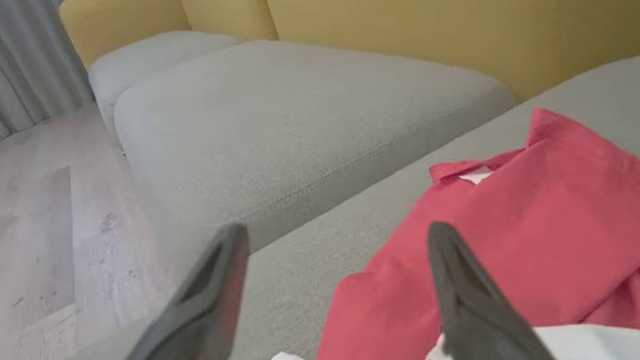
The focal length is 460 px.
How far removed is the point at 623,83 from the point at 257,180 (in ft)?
1.454

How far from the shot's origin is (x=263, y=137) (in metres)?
0.672

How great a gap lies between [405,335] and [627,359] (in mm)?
97

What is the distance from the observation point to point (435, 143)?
636mm

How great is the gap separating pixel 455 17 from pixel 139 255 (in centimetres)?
96.5

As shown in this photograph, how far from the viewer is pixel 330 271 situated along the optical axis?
33.7 centimetres

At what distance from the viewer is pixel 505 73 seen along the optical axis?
0.757m

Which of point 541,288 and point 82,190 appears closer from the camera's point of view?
point 541,288

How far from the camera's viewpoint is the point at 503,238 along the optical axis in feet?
0.906

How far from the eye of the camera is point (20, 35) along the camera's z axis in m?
2.987

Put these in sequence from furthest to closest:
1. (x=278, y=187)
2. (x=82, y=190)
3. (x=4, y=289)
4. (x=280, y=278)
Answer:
1. (x=82, y=190)
2. (x=4, y=289)
3. (x=278, y=187)
4. (x=280, y=278)

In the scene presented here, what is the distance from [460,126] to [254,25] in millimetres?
1213

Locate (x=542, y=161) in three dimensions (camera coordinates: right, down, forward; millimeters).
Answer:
(152, -13, 307)

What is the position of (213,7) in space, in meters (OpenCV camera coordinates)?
(-0.461, -0.748, 2.026)

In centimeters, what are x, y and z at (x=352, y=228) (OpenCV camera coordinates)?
(2.8, 4.1, 38.4)

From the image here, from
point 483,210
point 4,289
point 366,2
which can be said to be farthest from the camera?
point 4,289

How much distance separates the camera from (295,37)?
146.6 centimetres

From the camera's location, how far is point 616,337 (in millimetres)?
144

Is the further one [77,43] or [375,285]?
[77,43]

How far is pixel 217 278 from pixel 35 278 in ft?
4.709

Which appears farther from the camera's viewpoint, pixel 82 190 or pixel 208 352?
pixel 82 190

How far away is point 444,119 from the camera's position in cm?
64.7

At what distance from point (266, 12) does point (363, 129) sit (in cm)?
112.6
